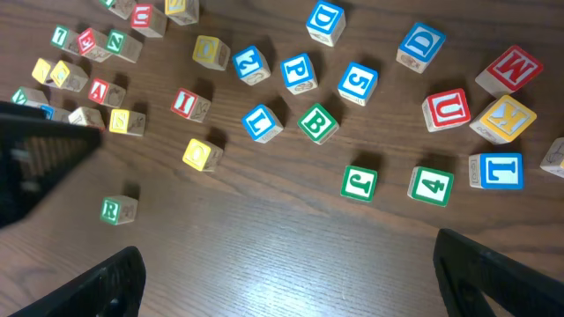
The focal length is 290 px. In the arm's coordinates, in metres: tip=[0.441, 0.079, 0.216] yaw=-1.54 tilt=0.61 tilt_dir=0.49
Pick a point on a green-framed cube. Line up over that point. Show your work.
Green-framed cube: pixel (361, 177)
Where the gripper would land: (341, 211)
Offset right in the image: about 0.023 m
Offset up in the image: about 0.035 m
Image right, in the arm's axes = (cos(yaw), sin(yaw)) = (cos(-1.54), sin(-1.54)) = (0.031, -1.000)
Image up, in the arm's axes = (-sin(yaw), cos(yaw)) = (1.000, 0.031)
Move = offset right * image right + offset up * image up = 0.023 * (0.031, -1.000) + 0.035 * (1.000, 0.031) = (0.036, -0.022) m
New position = tip + move = (0.441, 0.079) + (0.036, -0.022) = (0.477, 0.057) m
Distance to move = sqrt(0.036^2 + (-0.022)^2) = 0.042 m
Lined up before moving (within 0.02 m)? 0.042 >= 0.02, so no
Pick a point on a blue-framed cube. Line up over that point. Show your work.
Blue-framed cube: pixel (359, 82)
Where the gripper would land: (341, 211)
Offset right in the image: about 0.023 m
Offset up in the image: about 0.128 m
Image right, in the arm's axes = (cos(yaw), sin(yaw)) = (cos(-1.54), sin(-1.54)) = (0.031, -1.000)
Image up, in the arm's axes = (-sin(yaw), cos(yaw)) = (1.000, 0.031)
Move = offset right * image right + offset up * image up = 0.023 * (0.031, -1.000) + 0.128 * (1.000, 0.031) = (0.129, -0.019) m
New position = tip + move = (0.441, 0.079) + (0.129, -0.019) = (0.570, 0.060) m
Distance to move = sqrt(0.129^2 + (-0.019)^2) = 0.130 m
Lined up before moving (within 0.02 m)? 0.130 >= 0.02, so no
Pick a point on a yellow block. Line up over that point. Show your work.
Yellow block: pixel (508, 118)
Where the gripper would land: (341, 211)
Offset right in the image: about 0.144 m
Offset up in the image: about 0.085 m
Image right, in the arm's axes = (cos(yaw), sin(yaw)) = (cos(-1.54), sin(-1.54)) = (0.031, -1.000)
Image up, in the arm's axes = (-sin(yaw), cos(yaw)) = (1.000, 0.031)
Move = offset right * image right + offset up * image up = 0.144 * (0.031, -1.000) + 0.085 * (1.000, 0.031) = (0.089, -0.141) m
New position = tip + move = (0.441, 0.079) + (0.089, -0.141) = (0.530, -0.062) m
Distance to move = sqrt(0.089^2 + (-0.141)^2) = 0.167 m
Lined up before moving (within 0.02 m)? 0.167 >= 0.02, so no
